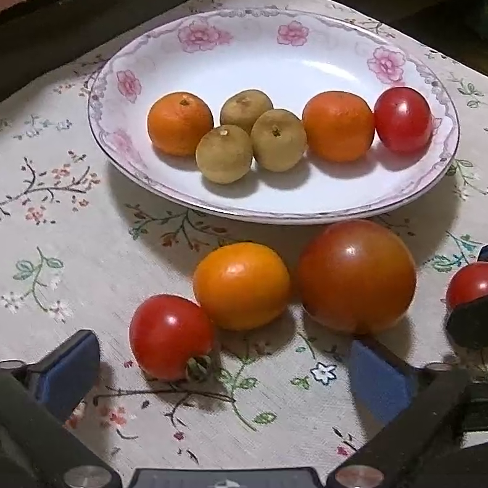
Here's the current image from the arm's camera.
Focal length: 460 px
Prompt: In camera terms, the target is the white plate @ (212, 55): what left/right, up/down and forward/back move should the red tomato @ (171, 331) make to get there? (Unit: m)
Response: right by 0.009 m, up by 0.143 m, forward by 0.124 m

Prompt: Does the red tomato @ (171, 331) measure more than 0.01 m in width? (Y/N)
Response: Y

